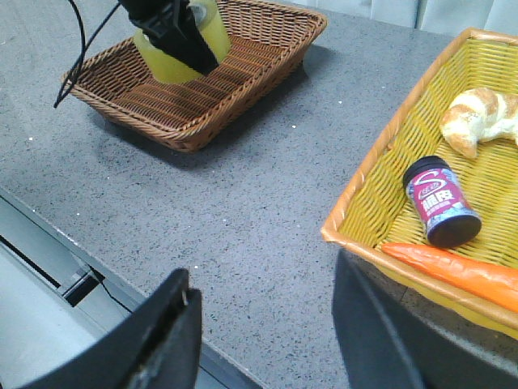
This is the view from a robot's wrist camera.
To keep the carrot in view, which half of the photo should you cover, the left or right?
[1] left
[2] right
1

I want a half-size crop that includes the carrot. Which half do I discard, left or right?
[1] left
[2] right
1

